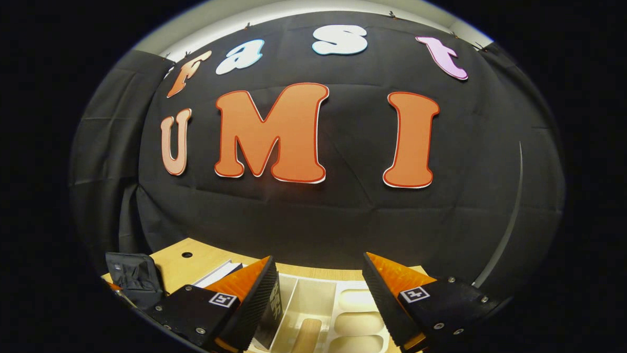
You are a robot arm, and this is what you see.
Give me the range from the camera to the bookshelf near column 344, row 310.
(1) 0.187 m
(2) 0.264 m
(1)
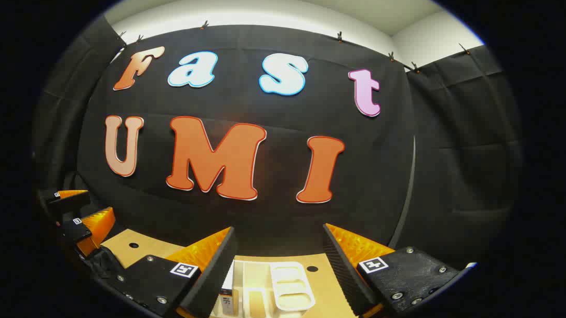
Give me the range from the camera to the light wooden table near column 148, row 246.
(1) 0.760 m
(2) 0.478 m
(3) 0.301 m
(2)
